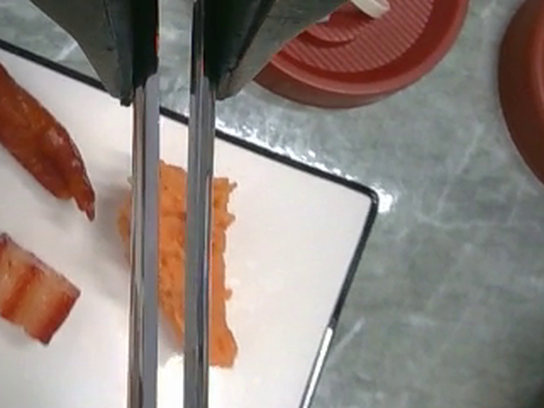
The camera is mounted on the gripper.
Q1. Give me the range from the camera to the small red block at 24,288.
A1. That's 20.8 centimetres.

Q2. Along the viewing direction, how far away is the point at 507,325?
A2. Close to 30.2 centimetres.

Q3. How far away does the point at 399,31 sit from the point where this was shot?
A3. 28.6 centimetres.

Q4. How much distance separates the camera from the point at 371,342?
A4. Maybe 28.0 centimetres.

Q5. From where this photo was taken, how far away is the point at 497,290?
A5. I'd estimate 30.2 centimetres.

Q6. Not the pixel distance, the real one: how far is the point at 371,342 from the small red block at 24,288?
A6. Straight line: 14.1 centimetres.

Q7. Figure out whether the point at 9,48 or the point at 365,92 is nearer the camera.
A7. The point at 9,48 is the nearer one.

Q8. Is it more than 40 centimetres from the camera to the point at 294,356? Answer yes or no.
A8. No.

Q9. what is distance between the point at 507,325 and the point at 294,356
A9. 10.4 centimetres or so.

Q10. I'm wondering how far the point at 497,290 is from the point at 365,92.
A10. About 10.4 centimetres.

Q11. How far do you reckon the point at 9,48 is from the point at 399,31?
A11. ~15.9 centimetres

